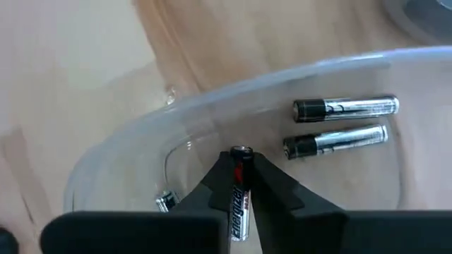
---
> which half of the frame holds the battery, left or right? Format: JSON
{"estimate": "right"}
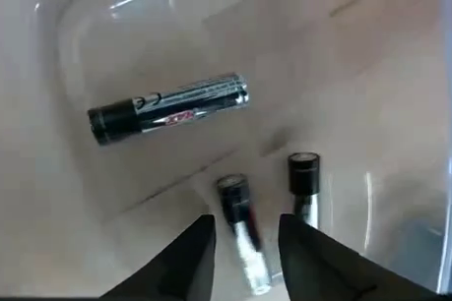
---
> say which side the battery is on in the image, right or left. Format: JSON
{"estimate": "left"}
